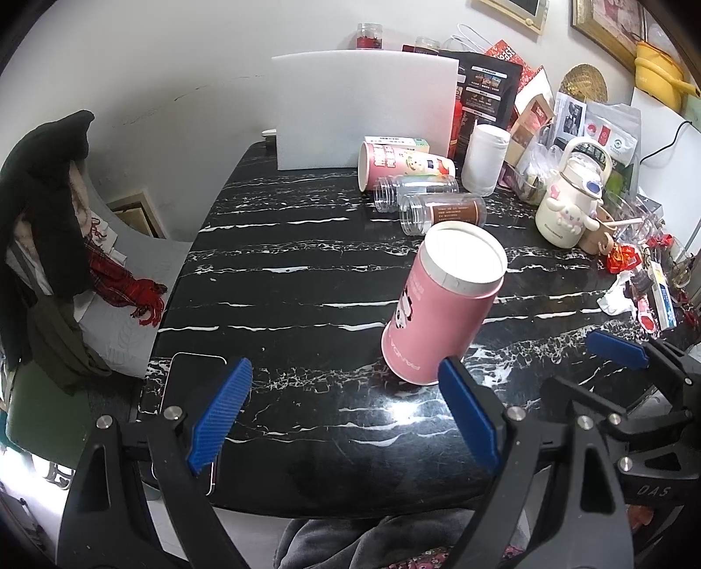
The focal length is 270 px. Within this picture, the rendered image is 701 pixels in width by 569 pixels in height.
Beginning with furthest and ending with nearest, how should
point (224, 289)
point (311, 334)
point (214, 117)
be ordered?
point (214, 117)
point (224, 289)
point (311, 334)

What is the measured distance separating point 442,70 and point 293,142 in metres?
0.330

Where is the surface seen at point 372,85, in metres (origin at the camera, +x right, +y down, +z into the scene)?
(0.049, -0.363, 0.405)

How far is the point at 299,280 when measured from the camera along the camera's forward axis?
1.078 ft

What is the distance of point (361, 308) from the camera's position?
11.89 inches

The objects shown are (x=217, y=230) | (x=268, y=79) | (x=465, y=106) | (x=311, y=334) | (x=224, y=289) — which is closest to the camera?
(x=311, y=334)

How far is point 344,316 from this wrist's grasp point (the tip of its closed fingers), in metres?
0.165

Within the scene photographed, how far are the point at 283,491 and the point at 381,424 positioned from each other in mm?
109

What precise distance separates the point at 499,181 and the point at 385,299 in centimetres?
42.6

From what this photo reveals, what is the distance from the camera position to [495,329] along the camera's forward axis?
0.910 feet

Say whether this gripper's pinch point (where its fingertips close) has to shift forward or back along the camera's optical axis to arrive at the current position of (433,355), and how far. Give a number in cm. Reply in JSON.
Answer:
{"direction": "forward", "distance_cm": 7.4}

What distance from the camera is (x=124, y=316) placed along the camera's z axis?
0.595 meters

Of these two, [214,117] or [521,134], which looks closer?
[521,134]

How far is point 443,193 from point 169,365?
42.0 centimetres

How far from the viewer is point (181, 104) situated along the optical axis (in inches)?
21.33

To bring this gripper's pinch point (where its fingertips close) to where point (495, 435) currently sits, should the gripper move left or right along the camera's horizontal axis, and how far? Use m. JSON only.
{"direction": "right", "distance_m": 0.045}

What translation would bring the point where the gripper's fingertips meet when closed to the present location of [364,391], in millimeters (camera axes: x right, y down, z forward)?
(18, 71, 109)

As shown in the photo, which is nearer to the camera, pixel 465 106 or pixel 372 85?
pixel 372 85

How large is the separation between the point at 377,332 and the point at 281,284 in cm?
13.0

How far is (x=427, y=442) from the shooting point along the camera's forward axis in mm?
204

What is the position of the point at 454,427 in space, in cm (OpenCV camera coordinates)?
(10.2, 13.8, 21.1)

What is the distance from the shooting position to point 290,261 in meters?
0.350

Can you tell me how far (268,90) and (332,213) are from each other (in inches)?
18.01

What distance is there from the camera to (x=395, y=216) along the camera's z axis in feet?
1.356

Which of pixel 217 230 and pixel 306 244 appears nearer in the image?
pixel 306 244

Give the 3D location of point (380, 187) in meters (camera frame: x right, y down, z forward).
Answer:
(0.052, -0.140, 0.391)

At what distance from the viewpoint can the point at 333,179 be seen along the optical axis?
0.492 meters
